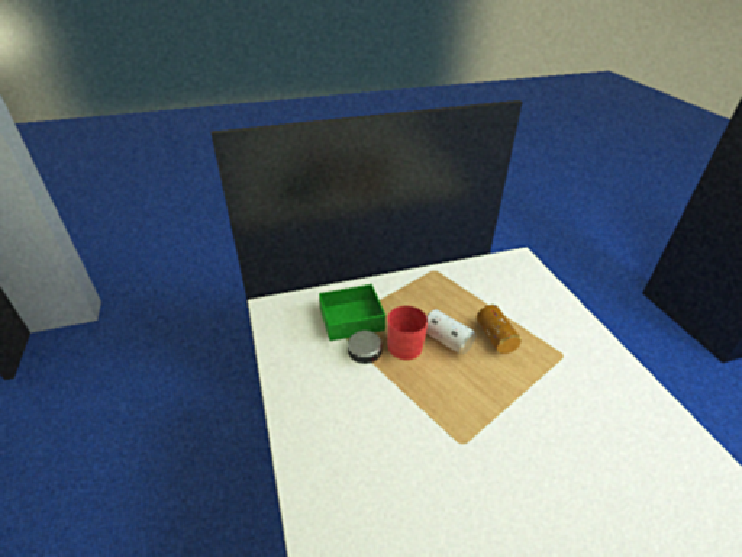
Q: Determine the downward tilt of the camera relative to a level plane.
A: 39°.
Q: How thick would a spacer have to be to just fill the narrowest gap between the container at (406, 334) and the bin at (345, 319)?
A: 3 cm.
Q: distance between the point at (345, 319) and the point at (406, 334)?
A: 22 cm.
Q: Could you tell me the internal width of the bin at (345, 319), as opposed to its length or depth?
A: 12 cm.
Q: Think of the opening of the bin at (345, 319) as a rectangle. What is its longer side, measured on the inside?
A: 14 cm.
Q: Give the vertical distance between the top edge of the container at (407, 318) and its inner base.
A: 10 cm.
